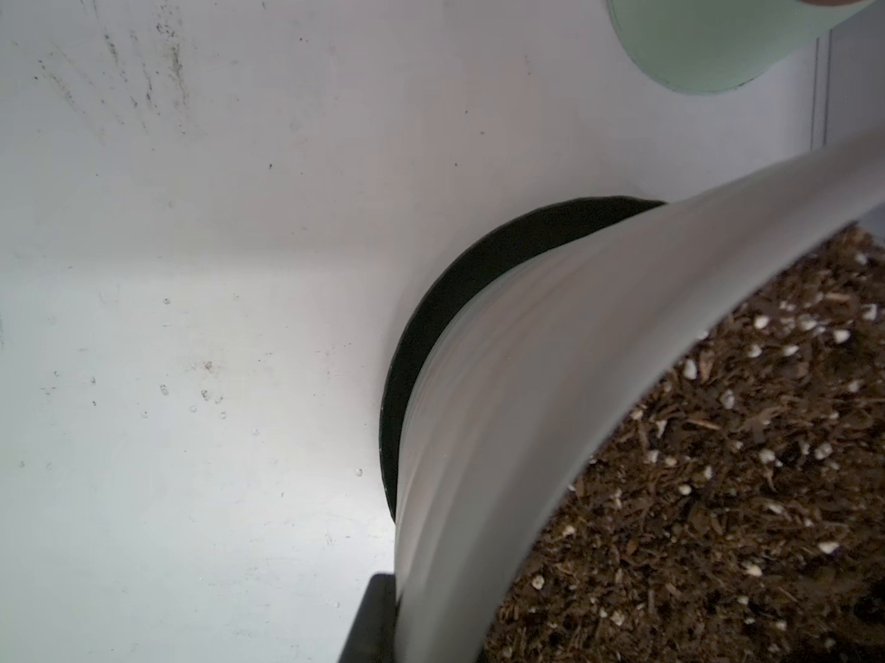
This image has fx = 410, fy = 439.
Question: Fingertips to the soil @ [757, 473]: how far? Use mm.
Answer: about 131 millimetres

